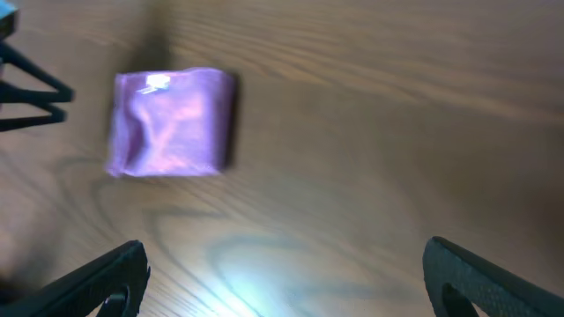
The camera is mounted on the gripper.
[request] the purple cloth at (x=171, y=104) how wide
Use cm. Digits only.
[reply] 14.5
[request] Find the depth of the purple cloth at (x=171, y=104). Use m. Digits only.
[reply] 0.339
